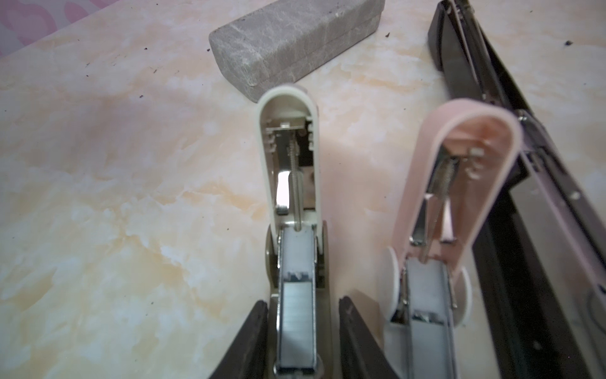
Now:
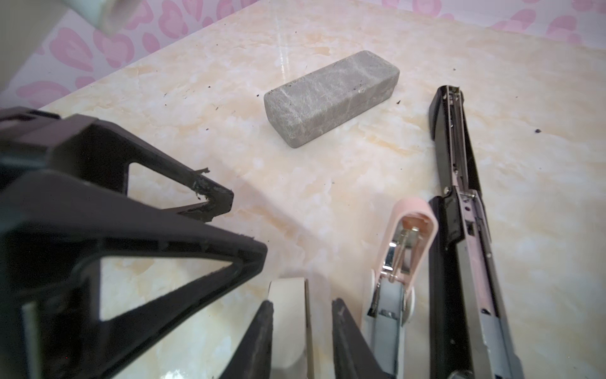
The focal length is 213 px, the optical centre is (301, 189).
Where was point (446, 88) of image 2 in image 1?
[449, 1]
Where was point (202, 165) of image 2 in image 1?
[132, 140]
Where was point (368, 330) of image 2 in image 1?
[397, 346]
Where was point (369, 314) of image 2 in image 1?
[395, 319]
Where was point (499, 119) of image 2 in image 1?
[516, 37]
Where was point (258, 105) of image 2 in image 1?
[209, 60]
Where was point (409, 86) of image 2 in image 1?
[397, 17]
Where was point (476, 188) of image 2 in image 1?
[523, 106]
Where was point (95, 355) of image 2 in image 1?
moved
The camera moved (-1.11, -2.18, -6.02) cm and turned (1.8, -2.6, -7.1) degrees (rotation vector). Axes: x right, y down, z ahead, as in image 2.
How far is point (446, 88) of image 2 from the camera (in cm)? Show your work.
Same point in image 1: (449, 1)
Lens distortion: small, but non-square pixels can throw off triangulation
Depth ≈ 23.9 cm
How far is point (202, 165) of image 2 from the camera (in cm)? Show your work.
Same point in image 1: (132, 140)
Lens distortion: small
With the camera's turn undone = (132, 140) rotated by (-1.8, 2.6, 7.1) degrees = (155, 129)
Disparity in x = 155 − 202 = -47 px
Pixels from centre = 155 − 301 = -146 px
Depth = (focal length × move right − pixels from centre × move ahead) ÷ disparity = (213 × (-1.11) − (-146) × (-6.02)) ÷ (-47) = (-236.43 − 878.92) ÷ (-47) = -1115.35 ÷ (-47) = 23.7 cm
